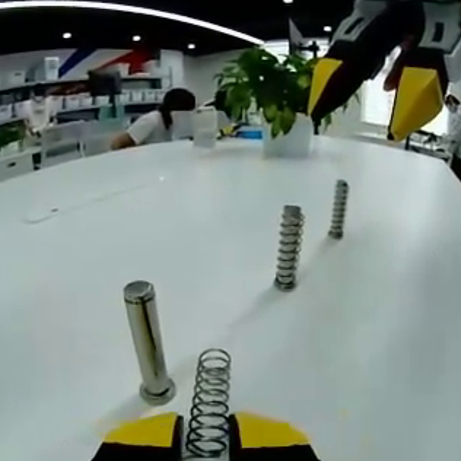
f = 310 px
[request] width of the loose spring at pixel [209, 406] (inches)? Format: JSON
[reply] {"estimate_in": 0.6}
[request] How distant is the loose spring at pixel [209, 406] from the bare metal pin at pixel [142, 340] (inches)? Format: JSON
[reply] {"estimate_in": 1.7}
